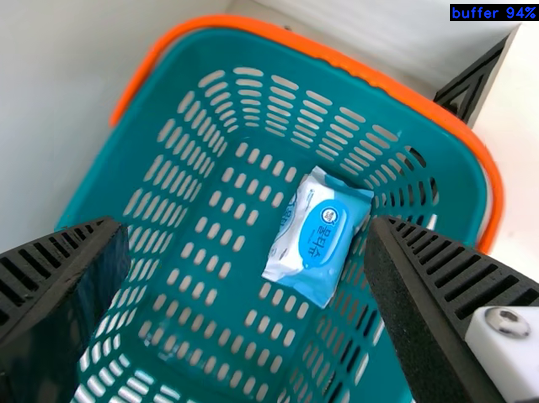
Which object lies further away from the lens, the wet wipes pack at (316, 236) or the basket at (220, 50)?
The wet wipes pack
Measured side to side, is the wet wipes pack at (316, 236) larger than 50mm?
Yep
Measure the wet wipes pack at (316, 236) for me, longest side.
140mm
